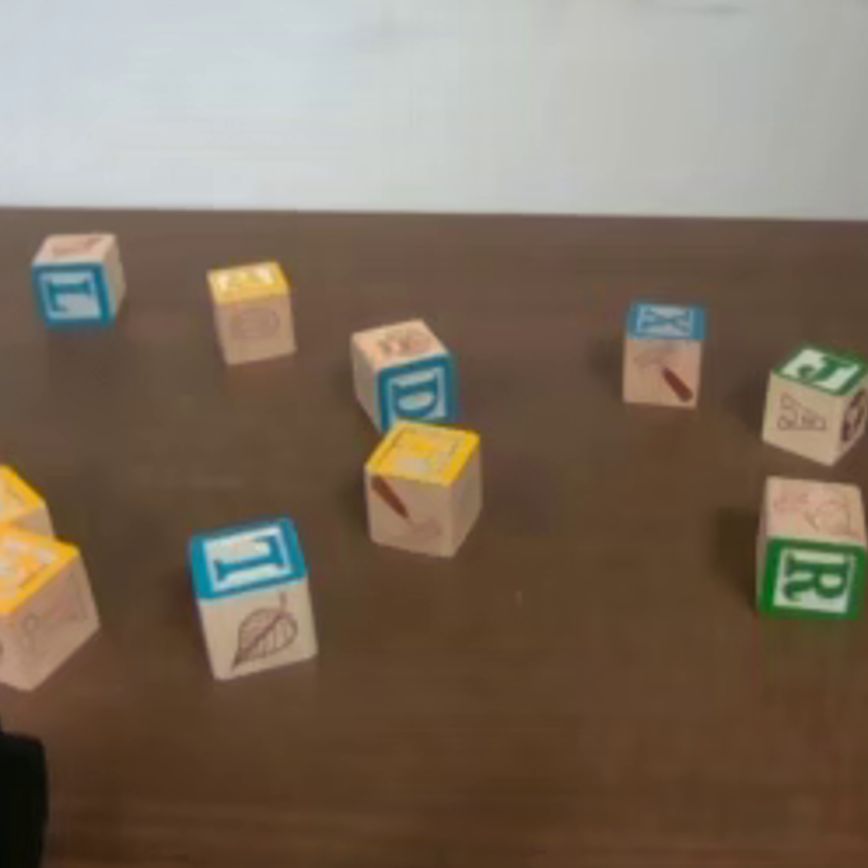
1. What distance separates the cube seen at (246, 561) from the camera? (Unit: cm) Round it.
32 cm
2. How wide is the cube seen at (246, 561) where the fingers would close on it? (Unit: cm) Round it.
3 cm
